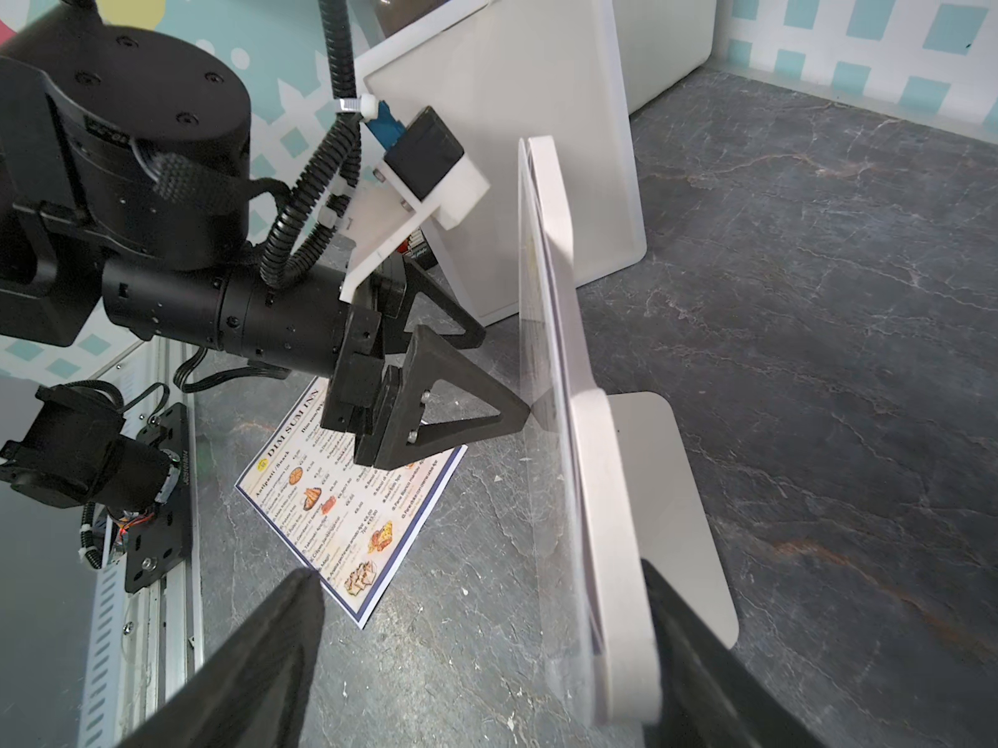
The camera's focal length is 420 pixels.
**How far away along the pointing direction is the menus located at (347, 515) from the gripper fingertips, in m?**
About 0.202 m.

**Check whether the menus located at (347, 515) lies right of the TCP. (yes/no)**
No.

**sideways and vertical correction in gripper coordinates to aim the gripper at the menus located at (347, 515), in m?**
0.102 m left and 0.180 m down.

